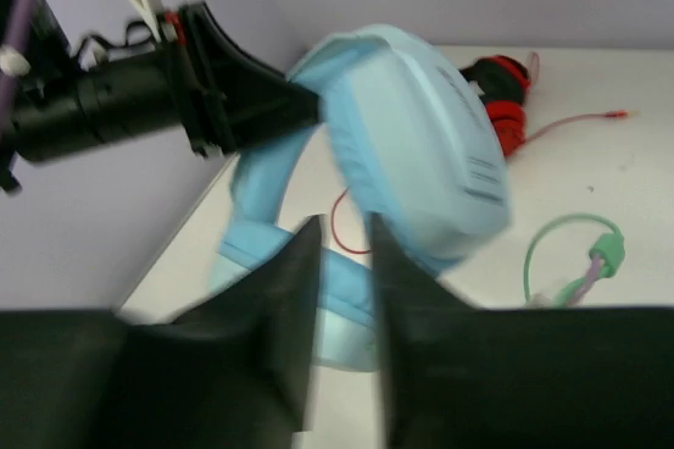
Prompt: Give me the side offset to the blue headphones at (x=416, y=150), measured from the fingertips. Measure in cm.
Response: Right by 2.8 cm

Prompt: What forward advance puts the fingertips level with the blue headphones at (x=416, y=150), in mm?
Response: ~56 mm

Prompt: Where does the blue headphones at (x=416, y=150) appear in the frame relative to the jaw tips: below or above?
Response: Above

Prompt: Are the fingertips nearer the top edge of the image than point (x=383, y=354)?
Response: Yes

